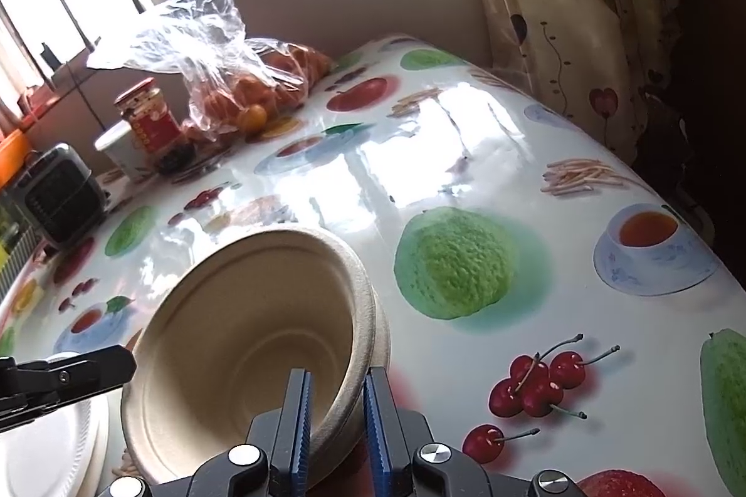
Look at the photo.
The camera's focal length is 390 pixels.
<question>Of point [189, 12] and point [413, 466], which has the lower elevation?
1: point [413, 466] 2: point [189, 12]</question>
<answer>1</answer>
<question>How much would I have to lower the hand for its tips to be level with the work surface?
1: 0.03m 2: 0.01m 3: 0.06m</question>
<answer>3</answer>
